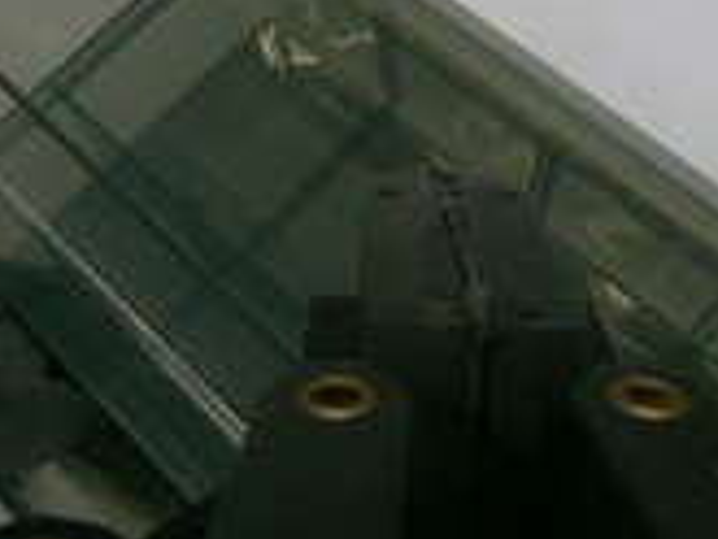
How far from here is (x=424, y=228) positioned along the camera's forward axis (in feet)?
0.316

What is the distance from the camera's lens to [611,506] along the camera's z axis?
65mm

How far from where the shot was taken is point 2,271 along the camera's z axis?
9.1 cm

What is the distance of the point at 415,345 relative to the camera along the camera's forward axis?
81 mm

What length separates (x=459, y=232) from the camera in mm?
95

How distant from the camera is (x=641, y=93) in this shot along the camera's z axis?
9.66 inches

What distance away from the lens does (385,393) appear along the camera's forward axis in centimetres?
7.3

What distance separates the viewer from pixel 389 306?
0.082 metres

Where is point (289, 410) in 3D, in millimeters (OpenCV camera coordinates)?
(-5, 10, 71)

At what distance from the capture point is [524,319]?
0.080 meters
